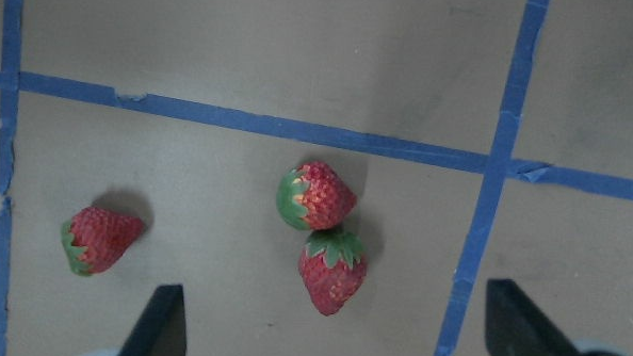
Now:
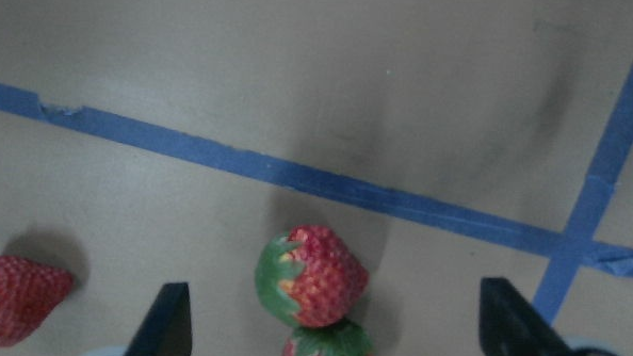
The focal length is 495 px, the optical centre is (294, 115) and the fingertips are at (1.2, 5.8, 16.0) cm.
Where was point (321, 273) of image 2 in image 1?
[321, 188]
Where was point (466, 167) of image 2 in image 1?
[417, 113]
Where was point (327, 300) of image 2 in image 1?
[326, 205]
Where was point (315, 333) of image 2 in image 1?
[321, 236]
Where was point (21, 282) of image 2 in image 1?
[109, 222]
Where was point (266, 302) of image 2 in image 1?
[285, 213]
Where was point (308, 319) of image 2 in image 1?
[315, 221]
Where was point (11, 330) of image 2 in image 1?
[105, 255]
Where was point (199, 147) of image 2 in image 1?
[230, 116]
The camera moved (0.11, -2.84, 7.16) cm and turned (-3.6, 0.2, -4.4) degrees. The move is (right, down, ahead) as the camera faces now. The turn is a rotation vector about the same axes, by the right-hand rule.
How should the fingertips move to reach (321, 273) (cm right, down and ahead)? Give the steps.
Same point in image 1: (321, 188)
Lens distortion: small
Without the rotation = (321, 188) rotated by (3.6, -0.2, 4.4) degrees = (315, 158)
Shift in y = 158 - 273 = -115 px
Pixels from centre = 158 - 115 = 43 px
Depth = (focal length · move down - pixels from centre · move ahead) / shift = (495 · (-2.84) - 43 · 7.16) / (-115) = (-1405.8 - 307.88) / (-115) = -1713.68 / (-115) = 14.9 cm
Right of the camera = (x - centre x) · depth / focal length = (321 - 294) · 14.9 / 495 = 0.8 cm
Down from the camera = (y - centre y) · depth / focal length = (273 - 115) · 14.9 / 495 = 4.8 cm
Offset = (right, down, depth) - fingertips = (0.8, 4.8, 14.9) - (1.2, 5.8, 16.0) = (-0.4, -1.0, -1.1) cm
If I closed now, would that point be between the fingertips? maybe
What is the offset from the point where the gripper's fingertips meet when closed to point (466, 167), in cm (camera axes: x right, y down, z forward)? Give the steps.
Same point in image 1: (417, 113)
Lens distortion: small
Without the rotation = (417, 113) rotated by (3.6, -0.2, 4.4) degrees = (416, 91)
Shift in y = 91 - 167 = -76 px
Pixels from centre = 91 - 115 = -24 px
Depth = (focal length · move down - pixels from centre · move ahead) / shift = (495 · (-2.84) - (-24) · 7.16) / (-76) = (-1405.8 - (-171.84)) / (-76) = -1233.96 / (-76) = 16.2 cm
Right of the camera = (x - centre x) · depth / focal length = (466 - 294) · 16.2 / 495 = 5.6 cm
Down from the camera = (y - centre y) · depth / focal length = (167 - 115) · 16.2 / 495 = 1.7 cm
Offset = (right, down, depth) - fingertips = (5.6, 1.7, 16.2) - (1.2, 5.8, 16.0) = (4.4, -4.1, 0.2) cm
If I closed now, would that point be between the fingertips? no
